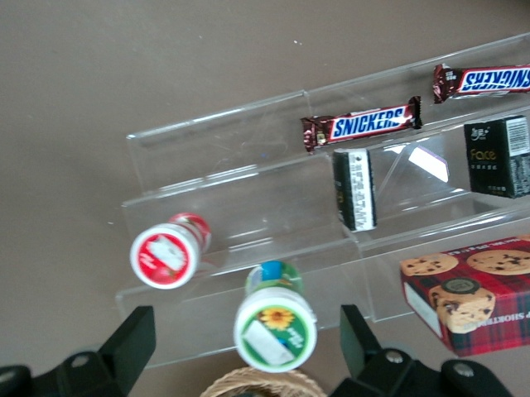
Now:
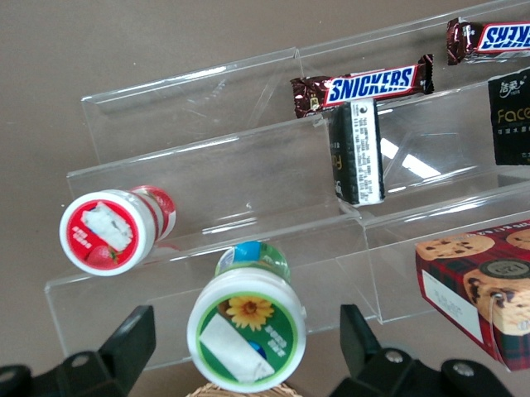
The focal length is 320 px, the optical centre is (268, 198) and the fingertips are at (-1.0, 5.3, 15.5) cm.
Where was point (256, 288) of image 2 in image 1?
[281, 302]
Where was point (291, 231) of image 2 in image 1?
[304, 252]
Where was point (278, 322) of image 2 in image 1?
[296, 326]
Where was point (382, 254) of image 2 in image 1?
[376, 263]
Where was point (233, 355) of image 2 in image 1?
[266, 347]
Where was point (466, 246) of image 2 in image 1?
[437, 265]
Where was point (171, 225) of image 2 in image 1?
[208, 244]
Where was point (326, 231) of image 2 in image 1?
[330, 252]
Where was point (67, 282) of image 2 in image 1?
[134, 292]
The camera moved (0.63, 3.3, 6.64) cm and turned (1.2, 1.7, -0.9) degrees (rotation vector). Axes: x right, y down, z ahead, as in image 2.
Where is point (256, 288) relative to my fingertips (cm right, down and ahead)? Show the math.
In image 1: (281, 302)
Lens distortion: small
Without the rotation = (281, 302) rotated by (-1.2, -1.7, 0.9) degrees = (270, 310)
Parallax in y = 310 - 288 = 22 px
Pixels from centre = 310 - 198 = 112 px
Depth = (focal length * move down - pixels from centre * move ahead) / parallax = (320 * 3.3 - 112 * 6.64) / 22 = (1056 - 743.68) / 22 = 312.32 / 22 = 14.2 cm
Right of the camera = (x - centre x) * depth / focal length = (256 - 268) * 14.2 / 320 = -0.5 cm
Down from the camera = (y - centre y) * depth / focal length = (288 - 198) * 14.2 / 320 = 4.0 cm
Offset = (right, down, depth) - fingertips = (-0.5, 4.0, 14.2) - (-1.0, 5.3, 15.5) = (0.5, -1.3, -1.3) cm
Between the fingers? maybe
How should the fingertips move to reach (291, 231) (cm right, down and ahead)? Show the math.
In image 1: (304, 252)
Lens distortion: small
Without the rotation = (304, 252) rotated by (-1.2, -1.7, 0.9) degrees = (294, 259)
Parallax in y = 259 - 231 = 28 px
Pixels from centre = 259 - 198 = 61 px
Depth = (focal length * move down - pixels from centre * move ahead) / parallax = (320 * 3.3 - 61 * 6.64) / 28 = (1056 - 405.04) / 28 = 650.96 / 28 = 23.2 cm
Right of the camera = (x - centre x) * depth / focal length = (291 - 268) * 23.2 / 320 = 1.7 cm
Down from the camera = (y - centre y) * depth / focal length = (231 - 198) * 23.2 / 320 = 2.4 cm
Offset = (right, down, depth) - fingertips = (1.7, 2.4, 23.2) - (-1.0, 5.3, 15.5) = (2.7, -2.9, 7.7) cm
Between the fingers? no
